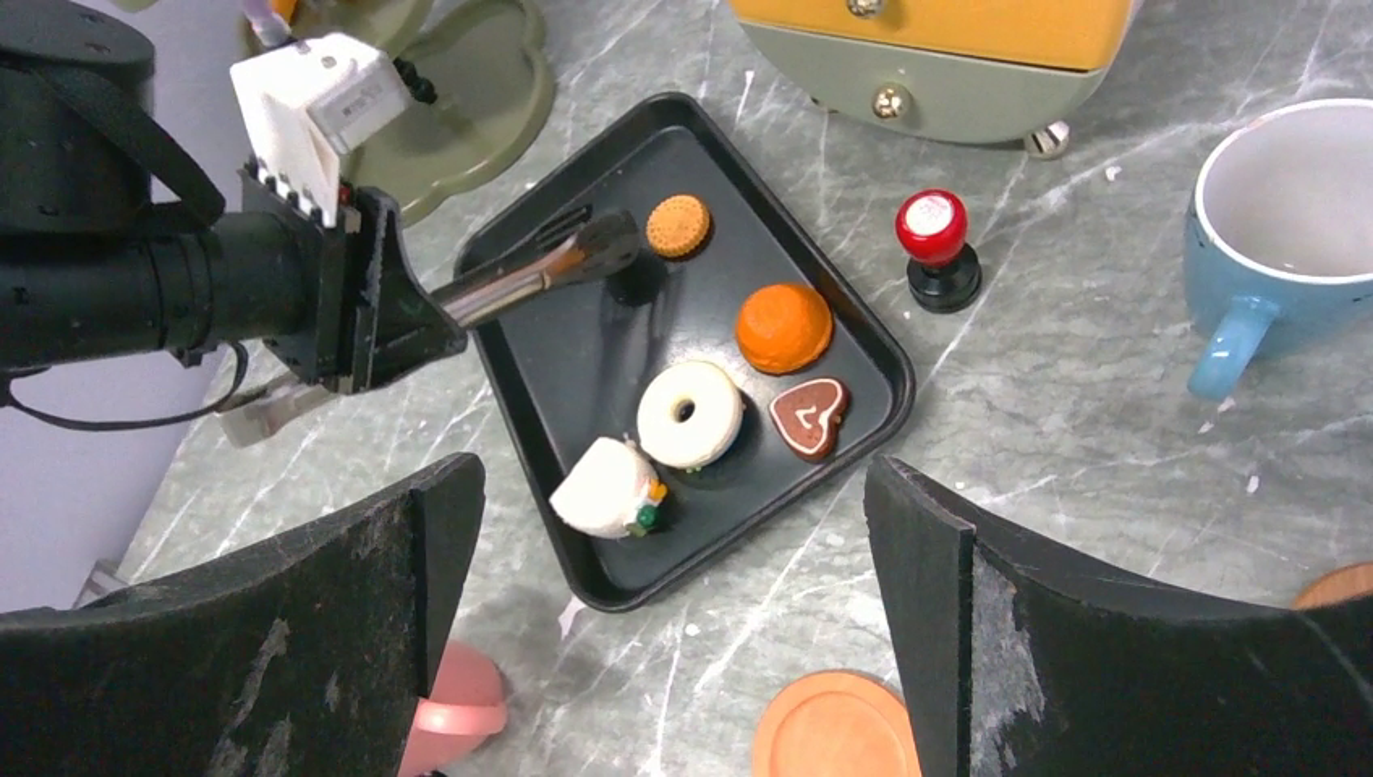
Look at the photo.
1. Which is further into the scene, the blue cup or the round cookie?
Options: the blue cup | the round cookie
the round cookie
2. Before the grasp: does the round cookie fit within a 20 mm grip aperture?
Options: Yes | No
No
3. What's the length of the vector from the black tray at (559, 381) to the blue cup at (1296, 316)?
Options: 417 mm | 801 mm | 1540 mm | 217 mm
417 mm
